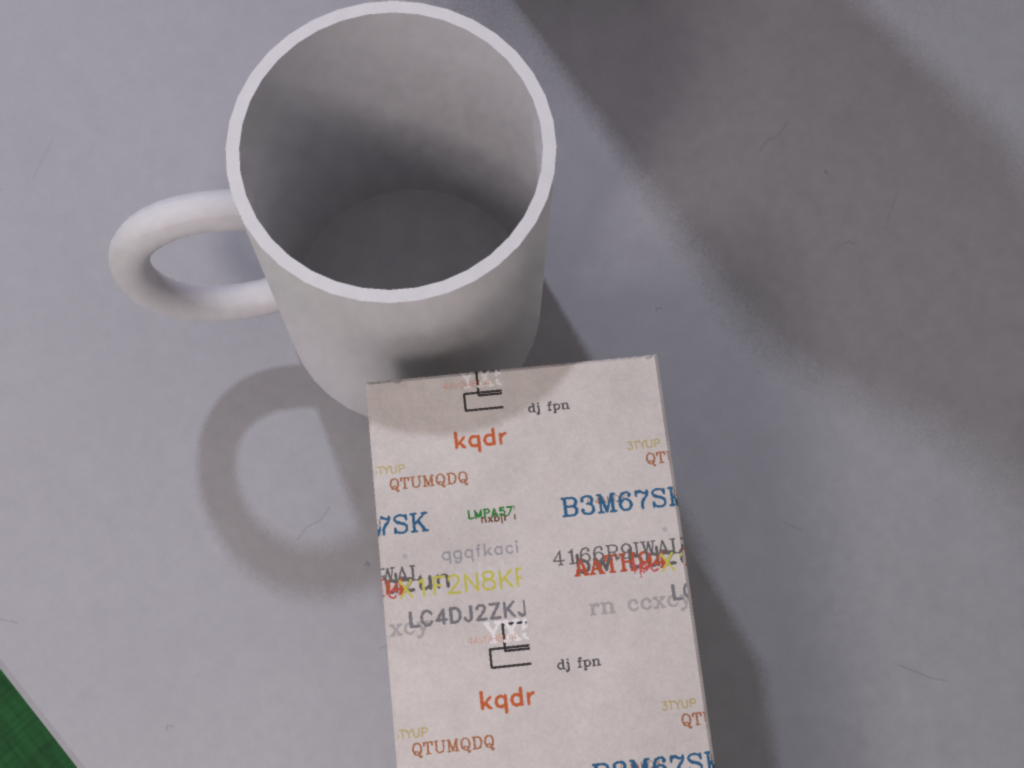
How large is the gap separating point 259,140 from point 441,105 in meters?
0.055

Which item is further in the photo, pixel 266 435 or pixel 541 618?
pixel 266 435

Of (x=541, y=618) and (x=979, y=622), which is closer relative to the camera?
(x=541, y=618)

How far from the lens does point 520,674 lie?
321 mm

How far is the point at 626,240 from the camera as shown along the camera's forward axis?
1.423 feet

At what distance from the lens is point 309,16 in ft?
1.487

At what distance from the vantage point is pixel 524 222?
1.060ft

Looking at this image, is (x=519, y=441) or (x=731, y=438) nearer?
(x=519, y=441)

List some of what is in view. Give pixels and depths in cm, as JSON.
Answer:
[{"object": "mug", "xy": [375, 201], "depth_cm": 43.2}]

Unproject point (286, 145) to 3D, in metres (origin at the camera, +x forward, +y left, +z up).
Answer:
(0.367, 0.057, 0.060)

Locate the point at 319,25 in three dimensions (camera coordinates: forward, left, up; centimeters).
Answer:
(33.6, 4.4, 8.3)

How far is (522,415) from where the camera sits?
33.8cm

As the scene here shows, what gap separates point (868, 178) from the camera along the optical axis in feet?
1.445

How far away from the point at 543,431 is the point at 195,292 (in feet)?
0.367

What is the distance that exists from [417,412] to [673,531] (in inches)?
2.54

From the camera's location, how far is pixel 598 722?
31.8 cm

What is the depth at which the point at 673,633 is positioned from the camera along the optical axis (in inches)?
12.76

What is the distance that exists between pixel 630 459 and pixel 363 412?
0.105 meters
